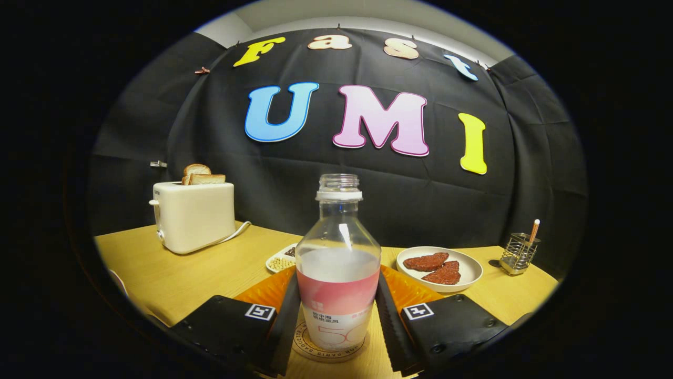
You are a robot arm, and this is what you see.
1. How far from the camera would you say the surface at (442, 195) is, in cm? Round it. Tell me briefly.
Around 54 cm.
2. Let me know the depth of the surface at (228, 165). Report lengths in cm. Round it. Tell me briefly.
61 cm from the camera.
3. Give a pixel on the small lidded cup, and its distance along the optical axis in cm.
I don't see any small lidded cup in this image.
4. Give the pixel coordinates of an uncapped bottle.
(337, 273)
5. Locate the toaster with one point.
(194, 216)
